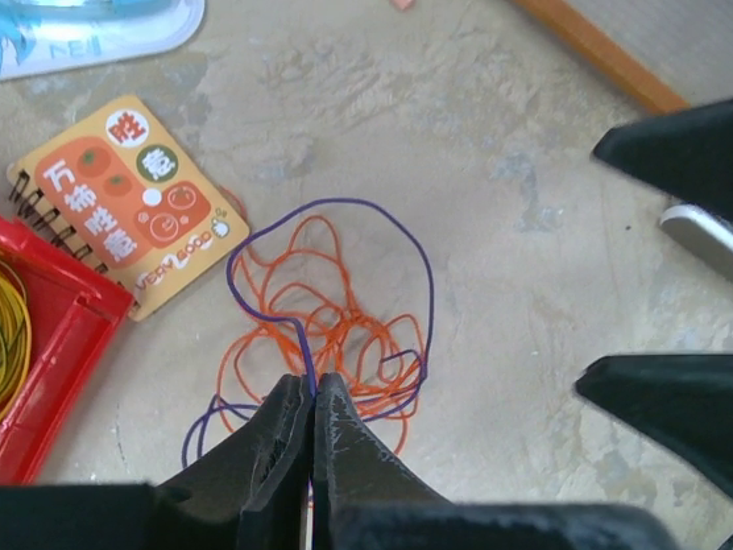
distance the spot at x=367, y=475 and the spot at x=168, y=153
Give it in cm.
27.2 cm
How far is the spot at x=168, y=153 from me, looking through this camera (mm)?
310 mm
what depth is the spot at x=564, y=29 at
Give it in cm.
37.5 cm
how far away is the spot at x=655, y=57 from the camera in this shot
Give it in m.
0.416 m
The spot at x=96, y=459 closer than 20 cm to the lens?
no
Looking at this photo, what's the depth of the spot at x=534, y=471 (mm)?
348 mm
